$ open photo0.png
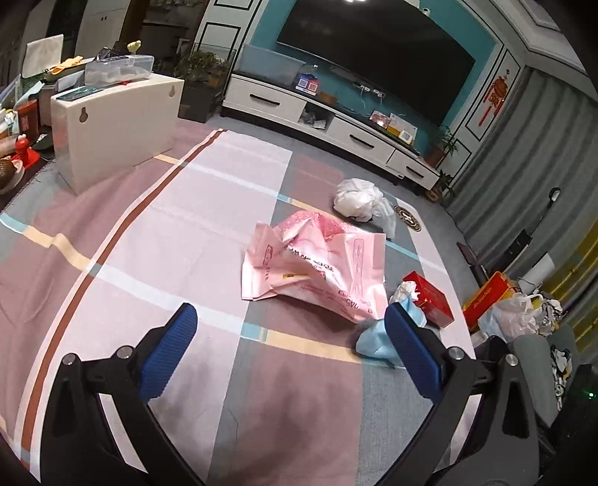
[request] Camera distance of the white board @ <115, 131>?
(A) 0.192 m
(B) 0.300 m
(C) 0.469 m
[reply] A
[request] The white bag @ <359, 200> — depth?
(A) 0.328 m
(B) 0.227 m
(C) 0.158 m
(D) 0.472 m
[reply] A
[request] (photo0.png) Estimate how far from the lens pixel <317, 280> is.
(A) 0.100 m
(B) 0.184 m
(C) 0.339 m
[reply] B
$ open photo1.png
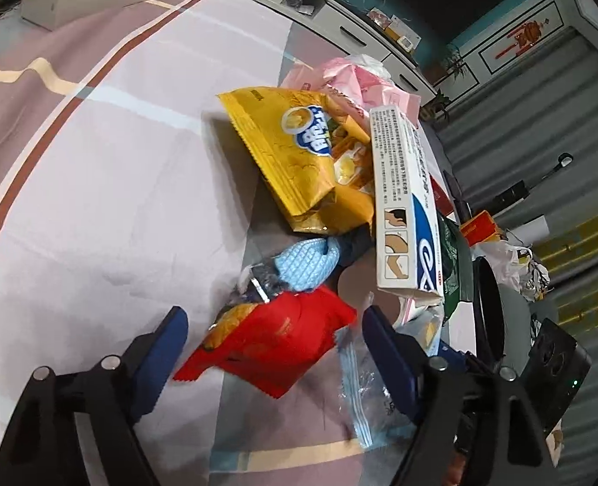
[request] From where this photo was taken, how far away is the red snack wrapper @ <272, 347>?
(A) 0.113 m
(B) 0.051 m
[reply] A
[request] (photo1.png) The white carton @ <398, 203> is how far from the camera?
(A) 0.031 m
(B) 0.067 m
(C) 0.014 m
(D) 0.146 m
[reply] D
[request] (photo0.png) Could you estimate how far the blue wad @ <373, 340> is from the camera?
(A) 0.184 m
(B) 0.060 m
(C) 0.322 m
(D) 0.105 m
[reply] A
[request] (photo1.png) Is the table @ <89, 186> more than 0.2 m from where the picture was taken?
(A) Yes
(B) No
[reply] B
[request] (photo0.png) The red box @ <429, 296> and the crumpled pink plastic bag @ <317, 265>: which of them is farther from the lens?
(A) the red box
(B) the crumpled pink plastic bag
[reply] A
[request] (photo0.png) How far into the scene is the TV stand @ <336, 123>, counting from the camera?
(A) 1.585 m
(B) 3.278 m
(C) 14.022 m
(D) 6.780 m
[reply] A
